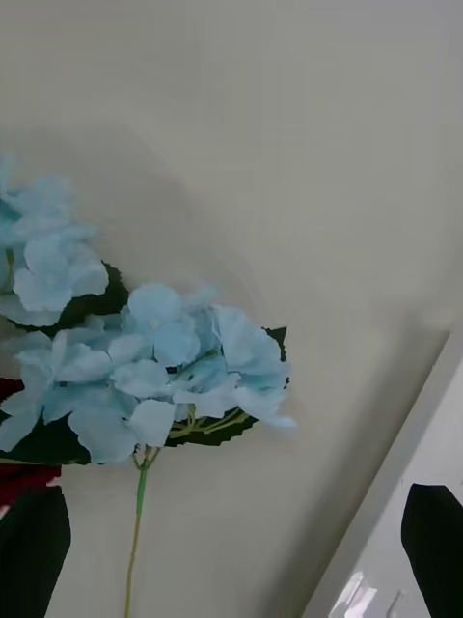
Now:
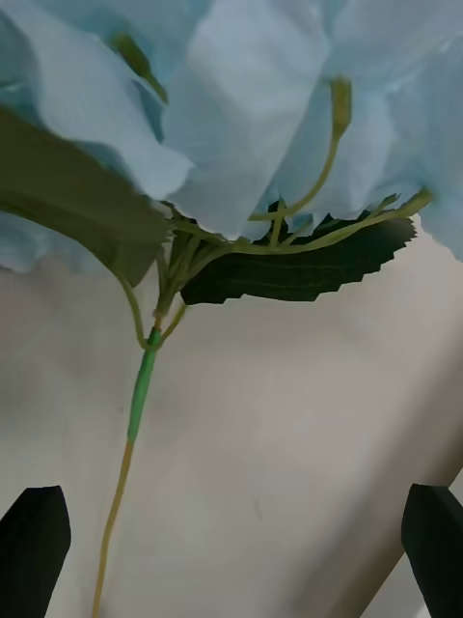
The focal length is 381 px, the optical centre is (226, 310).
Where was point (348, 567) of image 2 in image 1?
[294, 593]
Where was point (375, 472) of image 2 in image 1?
[303, 526]
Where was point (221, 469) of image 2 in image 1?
[199, 527]
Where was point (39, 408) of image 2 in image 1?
[89, 494]
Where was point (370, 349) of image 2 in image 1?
[286, 447]
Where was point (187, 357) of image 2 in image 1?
[172, 460]
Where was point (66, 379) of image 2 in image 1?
[104, 476]
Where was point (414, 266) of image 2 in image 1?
[307, 396]
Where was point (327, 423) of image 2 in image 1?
[264, 495]
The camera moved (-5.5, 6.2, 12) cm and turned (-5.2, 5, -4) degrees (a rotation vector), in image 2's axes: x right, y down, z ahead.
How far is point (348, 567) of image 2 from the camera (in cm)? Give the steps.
In image 1: (294, 593)
Lens distortion: small
Corrected for the turn = (294, 593) rotated by (5.2, -5, 4) degrees = (240, 543)
Disparity in x = 240 − 348 = -108 px
Pixels from centre = 240 − 226 = 14 px
Depth = (focal length × move right − pixels from centre × move ahead) ÷ disparity = (381 × (-5.5) − 14 × 12) ÷ (-108) = (-2095.5 − 168) ÷ (-108) = -2263.5 ÷ (-108) = 21.0 cm
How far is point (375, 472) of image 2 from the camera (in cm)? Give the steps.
In image 1: (303, 526)
Lens distortion: small
Corrected for the turn = (303, 526) rotated by (5.2, -5, 4) degrees = (253, 484)
Disparity in x = 253 − 375 = -122 px
Pixels from centre = 253 − 226 = 27 px
Depth = (focal length × move right − pixels from centre × move ahead) ÷ disparity = (381 × (-5.5) − 27 × 12) ÷ (-122) = (-2095.5 − 324) ÷ (-122) = -2419.5 ÷ (-122) = 19.8 cm
